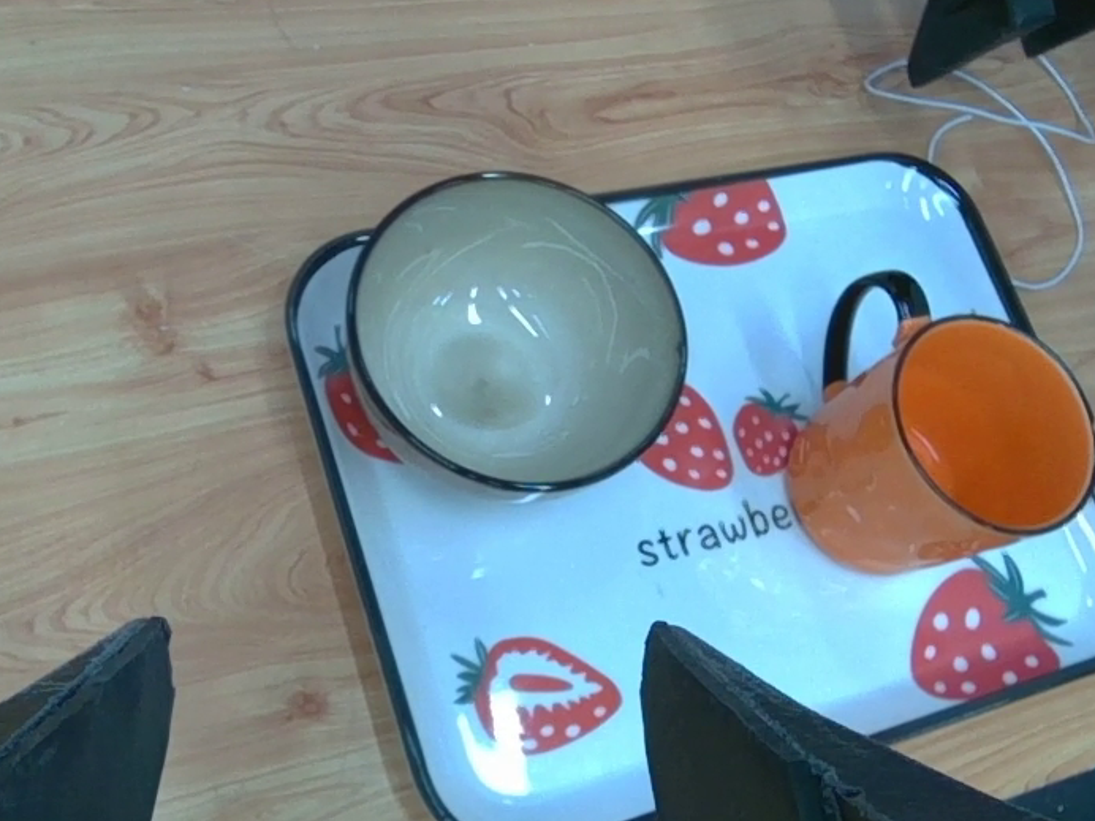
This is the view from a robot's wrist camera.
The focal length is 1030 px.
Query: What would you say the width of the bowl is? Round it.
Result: ~0.13 meters
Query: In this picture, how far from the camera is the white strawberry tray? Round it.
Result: ~0.42 meters
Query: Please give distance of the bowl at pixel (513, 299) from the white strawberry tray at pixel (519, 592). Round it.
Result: ~0.12 meters
